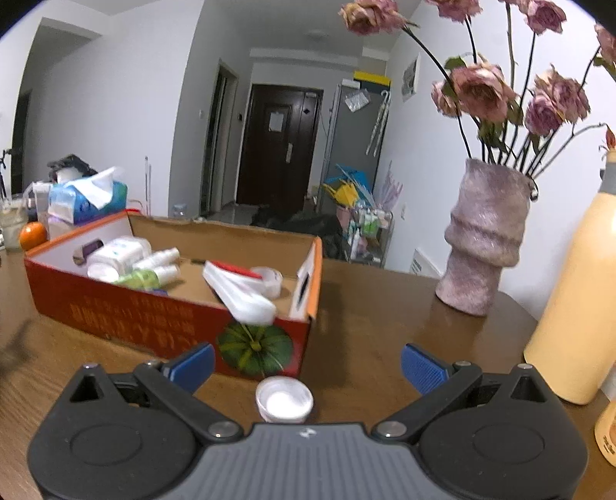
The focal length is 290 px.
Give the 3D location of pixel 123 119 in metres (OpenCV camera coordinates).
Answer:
(-1.882, -1.595, 2.113)

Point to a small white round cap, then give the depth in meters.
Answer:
(284, 398), 0.197 meters

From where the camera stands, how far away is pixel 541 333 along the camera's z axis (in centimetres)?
27.7

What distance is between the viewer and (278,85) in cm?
387.5

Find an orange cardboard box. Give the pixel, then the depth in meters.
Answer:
(116, 308), 0.205 meters

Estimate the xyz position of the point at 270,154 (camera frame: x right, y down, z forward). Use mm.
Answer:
(-631, -2006, 4365)

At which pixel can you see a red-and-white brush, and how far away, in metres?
(239,289), 0.188 metres

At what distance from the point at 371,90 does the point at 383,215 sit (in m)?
1.649

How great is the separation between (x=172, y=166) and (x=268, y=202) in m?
2.369

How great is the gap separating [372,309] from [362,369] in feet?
0.440

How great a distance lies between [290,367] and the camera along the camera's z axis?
0.217 meters

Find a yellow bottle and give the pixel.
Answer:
(578, 292)

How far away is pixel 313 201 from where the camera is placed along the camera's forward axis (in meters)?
4.235

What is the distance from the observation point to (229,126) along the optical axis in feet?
11.804

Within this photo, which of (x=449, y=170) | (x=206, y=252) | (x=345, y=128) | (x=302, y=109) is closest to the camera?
(x=206, y=252)

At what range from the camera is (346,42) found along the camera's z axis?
2866 mm

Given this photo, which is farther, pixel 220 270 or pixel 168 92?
pixel 168 92

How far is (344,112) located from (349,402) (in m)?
2.942

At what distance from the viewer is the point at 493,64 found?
19.4cm

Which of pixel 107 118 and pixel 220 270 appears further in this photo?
pixel 107 118

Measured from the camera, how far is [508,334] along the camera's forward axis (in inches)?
14.44
